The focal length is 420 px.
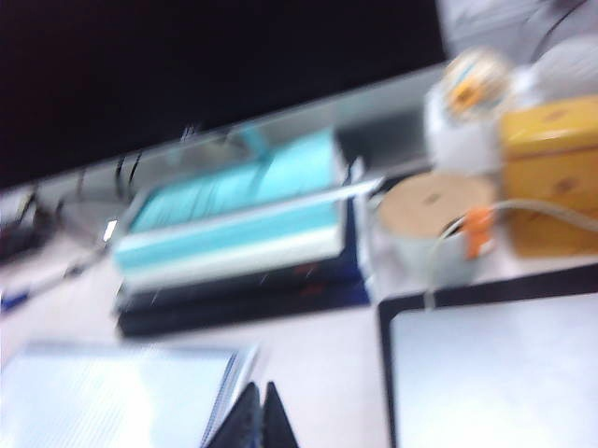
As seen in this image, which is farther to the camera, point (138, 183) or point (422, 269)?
point (138, 183)

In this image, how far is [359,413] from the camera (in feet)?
1.103

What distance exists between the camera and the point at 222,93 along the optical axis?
0.433m

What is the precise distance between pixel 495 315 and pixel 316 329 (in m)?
0.165

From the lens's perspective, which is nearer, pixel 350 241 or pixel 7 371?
pixel 350 241

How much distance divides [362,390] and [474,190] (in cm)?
20.5

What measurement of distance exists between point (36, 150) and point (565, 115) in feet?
1.708

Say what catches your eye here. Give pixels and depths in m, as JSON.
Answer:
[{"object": "bag", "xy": [112, 398], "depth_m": 0.423}]

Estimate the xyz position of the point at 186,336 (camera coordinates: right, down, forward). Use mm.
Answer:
(-129, 125, 466)

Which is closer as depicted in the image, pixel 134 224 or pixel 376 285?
pixel 376 285

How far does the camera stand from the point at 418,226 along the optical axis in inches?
15.02

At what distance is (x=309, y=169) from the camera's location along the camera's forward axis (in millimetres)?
494

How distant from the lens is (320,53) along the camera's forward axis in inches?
16.17

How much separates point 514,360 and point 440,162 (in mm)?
210

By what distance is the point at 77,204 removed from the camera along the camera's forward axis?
0.719 meters

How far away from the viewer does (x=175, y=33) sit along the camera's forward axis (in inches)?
15.85

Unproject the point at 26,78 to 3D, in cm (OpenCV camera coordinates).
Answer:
(-27.8, -14.4, 42.7)

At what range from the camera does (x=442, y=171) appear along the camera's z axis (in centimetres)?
43.9
